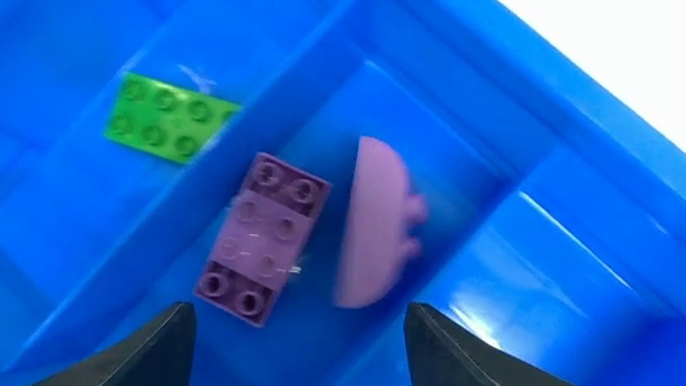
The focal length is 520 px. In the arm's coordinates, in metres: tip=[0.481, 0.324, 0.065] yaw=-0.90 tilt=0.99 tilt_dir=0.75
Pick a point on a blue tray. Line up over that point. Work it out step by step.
Blue tray: pixel (38, 238)
Going straight down, the gripper lands at: (320, 313)
Error right in the picture ~ -0.129 m
Error up in the picture ~ 0.035 m
Picture right, in the arm's axes = (cos(yaw), sin(yaw)) = (cos(-0.90), sin(-0.90)) = (0.622, -0.783)
Picture up, in the arm's axes = (-sin(yaw), cos(yaw)) = (0.783, 0.622)
Move = error right * picture right + error up * picture up = -0.129 * (0.622, -0.783) + 0.035 * (0.783, 0.622) = (-0.053, 0.123) m
Goal = tip + move = (0.481, 0.324) + (-0.053, 0.123) = (0.428, 0.447) m
Distance to move = sqrt((-0.053)**2 + 0.123**2) = 0.134 m
Lined up to begin with (within 0.02 m)? 0.134 >= 0.02, so no
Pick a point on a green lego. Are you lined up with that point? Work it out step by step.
Green lego: pixel (160, 118)
Going straight down, the gripper lands at: (320, 313)
Error right in the picture ~ -0.067 m
Error up in the picture ~ 0.084 m
Picture right, in the arm's axes = (cos(yaw), sin(yaw)) = (cos(-0.90), sin(-0.90)) = (0.622, -0.783)
Picture up, in the arm's axes = (-sin(yaw), cos(yaw)) = (0.783, 0.622)
Move = error right * picture right + error up * picture up = -0.067 * (0.622, -0.783) + 0.084 * (0.783, 0.622) = (0.024, 0.105) m
Goal = tip + move = (0.481, 0.324) + (0.024, 0.105) = (0.505, 0.429) m
Distance to move = sqrt(0.024**2 + 0.105**2) = 0.108 m
Lined up (within 0.02 m)? 0.108 >= 0.02, so no
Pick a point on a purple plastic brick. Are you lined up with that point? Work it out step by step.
Purple plastic brick: pixel (276, 208)
Going straight down, the gripper lands at: (320, 313)
Error right in the picture ~ -0.014 m
Error up in the picture ~ 0.040 m
Picture right, in the arm's axes = (cos(yaw), sin(yaw)) = (cos(-0.90), sin(-0.90)) = (0.622, -0.783)
Picture up, in the arm's axes = (-sin(yaw), cos(yaw)) = (0.783, 0.622)
Move = error right * picture right + error up * picture up = -0.014 * (0.622, -0.783) + 0.040 * (0.783, 0.622) = (0.023, 0.036) m
Goal = tip + move = (0.481, 0.324) + (0.023, 0.036) = (0.504, 0.360) m
Distance to move = sqrt(0.023**2 + 0.036**2) = 0.043 m
Lined up (within 0.02 m)? 0.043 >= 0.02, so no
